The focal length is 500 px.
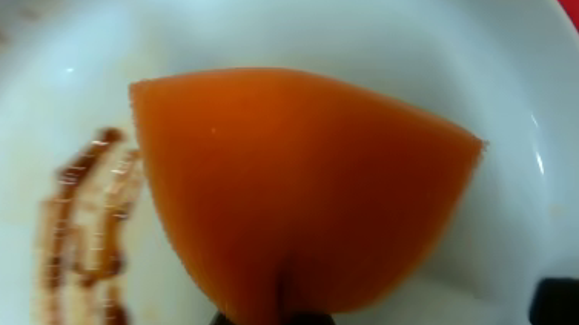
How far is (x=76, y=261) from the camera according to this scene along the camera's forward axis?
106 millimetres

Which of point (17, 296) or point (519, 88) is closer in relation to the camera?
point (17, 296)

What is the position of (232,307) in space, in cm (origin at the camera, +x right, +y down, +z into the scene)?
(-1.0, 2.4, 8.5)

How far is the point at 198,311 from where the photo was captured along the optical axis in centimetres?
11.7

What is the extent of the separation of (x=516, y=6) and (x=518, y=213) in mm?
59

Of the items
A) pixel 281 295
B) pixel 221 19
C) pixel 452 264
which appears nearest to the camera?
pixel 281 295

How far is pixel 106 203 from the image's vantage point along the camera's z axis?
0.349 feet

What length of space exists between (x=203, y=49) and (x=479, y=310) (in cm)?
10.6

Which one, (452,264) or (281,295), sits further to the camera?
(452,264)

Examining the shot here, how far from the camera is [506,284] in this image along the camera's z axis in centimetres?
14.7

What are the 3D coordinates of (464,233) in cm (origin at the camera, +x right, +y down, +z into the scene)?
(4.8, 2.0, 14.0)

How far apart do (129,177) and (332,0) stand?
62mm

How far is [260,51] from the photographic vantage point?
11.3cm

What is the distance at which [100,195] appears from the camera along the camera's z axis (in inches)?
4.17

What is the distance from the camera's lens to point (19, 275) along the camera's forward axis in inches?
4.02

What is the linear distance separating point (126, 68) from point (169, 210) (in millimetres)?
32

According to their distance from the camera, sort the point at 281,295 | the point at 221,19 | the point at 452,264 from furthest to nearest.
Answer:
the point at 452,264 → the point at 221,19 → the point at 281,295

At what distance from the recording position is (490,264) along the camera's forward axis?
0.145 m

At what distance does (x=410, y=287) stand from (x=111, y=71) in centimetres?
9.4

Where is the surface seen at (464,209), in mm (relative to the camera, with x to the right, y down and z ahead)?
(48, 13, 139)

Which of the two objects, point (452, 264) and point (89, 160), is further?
point (452, 264)

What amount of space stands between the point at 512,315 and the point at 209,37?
0.116 metres

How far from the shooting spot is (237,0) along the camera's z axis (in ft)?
0.363
